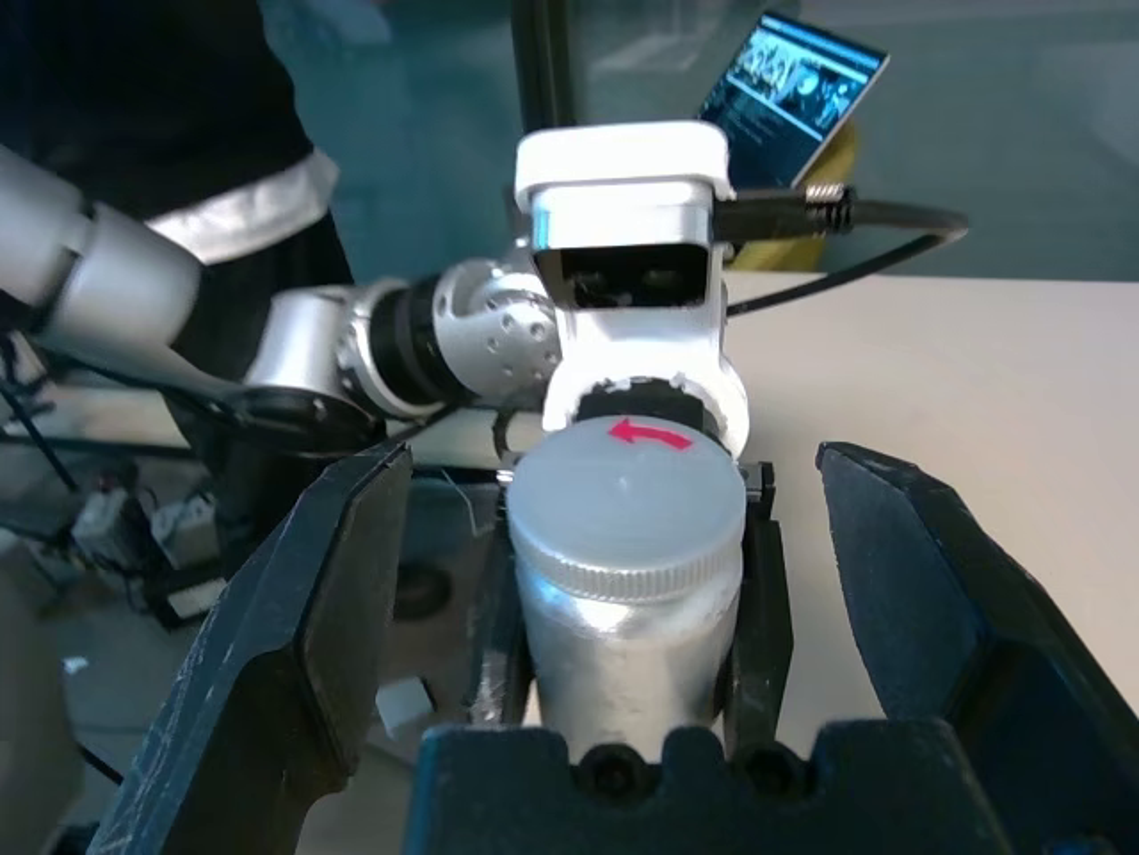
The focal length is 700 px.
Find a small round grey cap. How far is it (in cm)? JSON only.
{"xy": [623, 506], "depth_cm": 14.7}
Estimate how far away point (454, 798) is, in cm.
5.7
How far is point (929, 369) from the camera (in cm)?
53.9
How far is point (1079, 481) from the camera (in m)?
0.43
